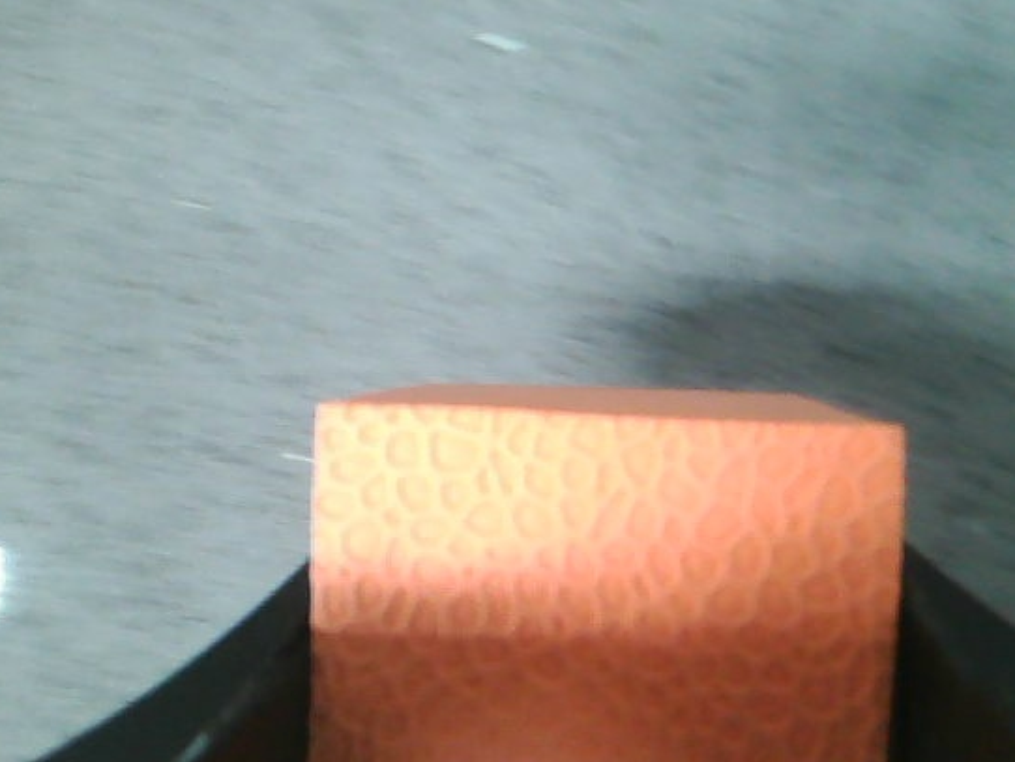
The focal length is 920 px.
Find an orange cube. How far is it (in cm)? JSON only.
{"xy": [592, 596], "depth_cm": 9.4}
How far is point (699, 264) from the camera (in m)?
0.213
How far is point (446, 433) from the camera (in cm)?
9.7
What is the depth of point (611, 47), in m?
0.223
